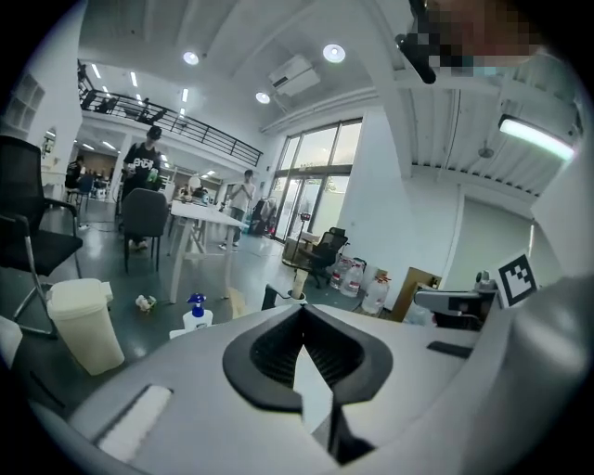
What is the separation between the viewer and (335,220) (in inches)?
139.49

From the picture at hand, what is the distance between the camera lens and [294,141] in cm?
501.0

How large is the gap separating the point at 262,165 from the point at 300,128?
86.02 inches

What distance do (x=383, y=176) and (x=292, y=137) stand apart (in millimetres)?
4278

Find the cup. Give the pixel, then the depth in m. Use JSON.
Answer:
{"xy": [298, 295], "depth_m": 0.556}

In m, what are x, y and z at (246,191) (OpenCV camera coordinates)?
(-1.066, -0.910, 2.710)

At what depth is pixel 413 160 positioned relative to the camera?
211.4 cm

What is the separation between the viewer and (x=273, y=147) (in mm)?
5292

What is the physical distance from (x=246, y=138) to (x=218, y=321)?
6585mm

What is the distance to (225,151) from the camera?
4698 millimetres

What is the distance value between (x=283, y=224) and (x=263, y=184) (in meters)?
1.972

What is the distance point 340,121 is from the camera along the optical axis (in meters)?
3.641

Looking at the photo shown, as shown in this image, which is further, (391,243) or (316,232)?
(316,232)

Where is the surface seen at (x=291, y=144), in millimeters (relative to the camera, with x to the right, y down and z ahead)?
(-265, -3745, 5127)

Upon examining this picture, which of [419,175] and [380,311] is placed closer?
[380,311]

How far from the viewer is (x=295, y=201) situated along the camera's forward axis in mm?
4481

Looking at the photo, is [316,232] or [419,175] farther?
[316,232]

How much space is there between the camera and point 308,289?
75.23 inches
